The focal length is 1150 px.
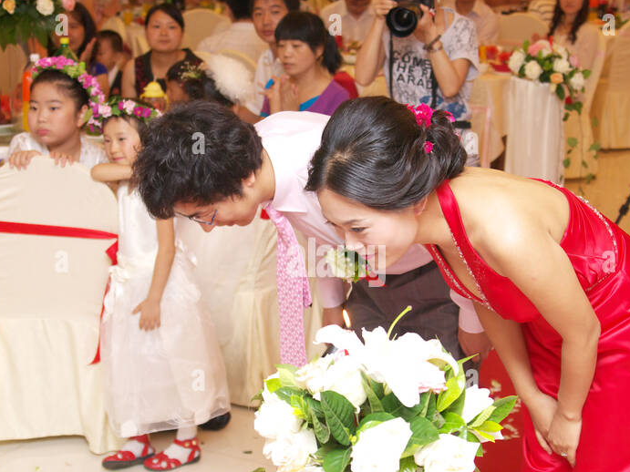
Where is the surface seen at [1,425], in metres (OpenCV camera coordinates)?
(-0.97, 0.59, 3.54)

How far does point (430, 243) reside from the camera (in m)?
1.97

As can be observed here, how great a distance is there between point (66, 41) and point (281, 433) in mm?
3276

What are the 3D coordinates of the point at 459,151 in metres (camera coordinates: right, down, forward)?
(0.24, -0.14, 1.94)

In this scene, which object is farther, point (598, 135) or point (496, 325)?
point (598, 135)

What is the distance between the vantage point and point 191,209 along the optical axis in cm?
225

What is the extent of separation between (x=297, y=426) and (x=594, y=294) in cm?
64

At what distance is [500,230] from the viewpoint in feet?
6.09

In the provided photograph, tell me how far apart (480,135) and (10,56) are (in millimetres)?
2469

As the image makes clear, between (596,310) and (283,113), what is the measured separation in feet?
2.97

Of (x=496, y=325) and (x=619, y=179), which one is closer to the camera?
(x=496, y=325)

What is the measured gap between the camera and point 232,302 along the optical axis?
3890mm

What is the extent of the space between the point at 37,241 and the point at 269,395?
186 cm

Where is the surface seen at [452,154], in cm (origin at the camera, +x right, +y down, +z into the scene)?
(23, -14, 192)

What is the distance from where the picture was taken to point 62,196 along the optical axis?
3.48 m

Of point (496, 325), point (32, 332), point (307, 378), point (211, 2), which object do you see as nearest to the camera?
point (307, 378)

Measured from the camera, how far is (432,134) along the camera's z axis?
1.93 meters

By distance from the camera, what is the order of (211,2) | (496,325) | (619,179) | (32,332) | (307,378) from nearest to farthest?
(307,378)
(496,325)
(32,332)
(619,179)
(211,2)

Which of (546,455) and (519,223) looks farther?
(546,455)

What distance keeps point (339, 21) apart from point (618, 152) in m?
2.52

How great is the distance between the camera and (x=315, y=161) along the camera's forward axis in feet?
6.10

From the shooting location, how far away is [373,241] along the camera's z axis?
1836 mm

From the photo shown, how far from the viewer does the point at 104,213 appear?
3506 mm
